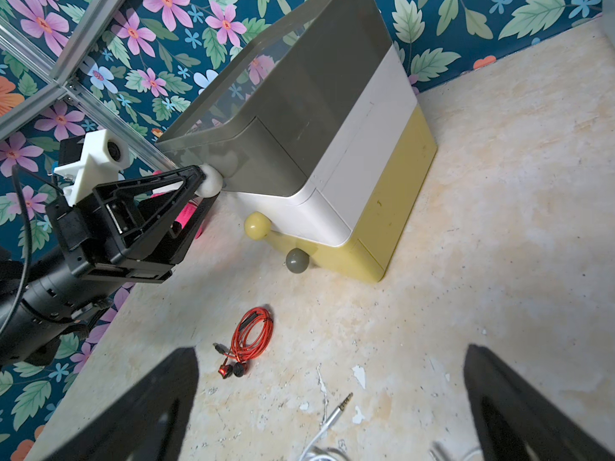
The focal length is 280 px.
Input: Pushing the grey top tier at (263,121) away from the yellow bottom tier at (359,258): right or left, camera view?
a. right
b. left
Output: b. left
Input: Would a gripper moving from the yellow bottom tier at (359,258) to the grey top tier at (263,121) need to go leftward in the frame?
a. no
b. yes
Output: b. yes
